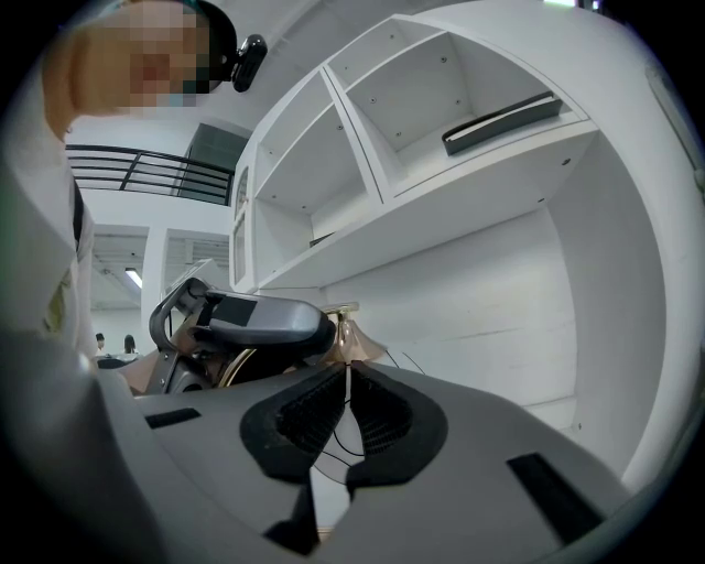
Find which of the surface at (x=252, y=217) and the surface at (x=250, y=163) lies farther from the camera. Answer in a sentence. My answer is the surface at (x=250, y=163).
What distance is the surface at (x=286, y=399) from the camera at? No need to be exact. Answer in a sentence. The depth is 2 in.
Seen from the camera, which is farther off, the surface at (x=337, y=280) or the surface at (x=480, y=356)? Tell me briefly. Looks like the surface at (x=337, y=280).
